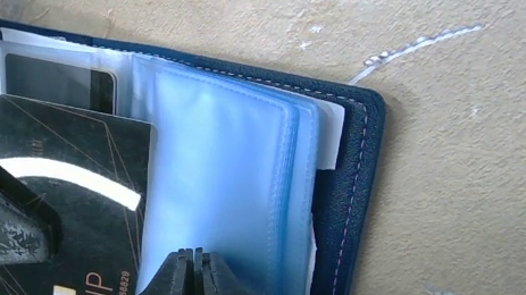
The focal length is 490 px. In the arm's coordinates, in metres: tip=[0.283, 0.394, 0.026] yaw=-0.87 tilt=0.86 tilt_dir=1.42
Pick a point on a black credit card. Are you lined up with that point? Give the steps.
Black credit card: pixel (75, 202)
Where the gripper would land if it went straight down: (224, 257)
Offset right in the image ≈ -0.050 m
Offset up in the image ≈ 0.016 m
Image right, in the arm's axes = (cos(yaw), sin(yaw)) = (cos(-0.87), sin(-0.87)) = (0.645, -0.764)
Image up, in the arm's axes = (-sin(yaw), cos(yaw)) = (0.764, 0.645)
Move = offset right × image right + offset up × image up = -0.050 × (0.645, -0.764) + 0.016 × (0.764, 0.645) = (-0.020, 0.049) m
New position = tip + move = (0.283, 0.394) + (-0.020, 0.049) = (0.263, 0.443) m
Distance to move = √((-0.020)² + 0.049²) = 0.053 m
Lined up (within 0.02 m)? 0.053 ≥ 0.02, so no
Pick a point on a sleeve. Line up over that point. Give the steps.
Sleeve: pixel (58, 83)
Where the gripper would land if it went straight down: (224, 257)
Offset right in the image ≈ -0.056 m
Offset up in the image ≈ 0.056 m
Image right, in the arm's axes = (cos(yaw), sin(yaw)) = (cos(-0.87), sin(-0.87)) = (0.645, -0.764)
Image up, in the arm's axes = (-sin(yaw), cos(yaw)) = (0.764, 0.645)
Move = offset right × image right + offset up × image up = -0.056 × (0.645, -0.764) + 0.056 × (0.764, 0.645) = (0.007, 0.079) m
New position = tip + move = (0.283, 0.394) + (0.007, 0.079) = (0.290, 0.473) m
Distance to move = √(0.007² + 0.079²) = 0.079 m
Lined up already (within 0.02 m)? 0.079 ≥ 0.02, so no
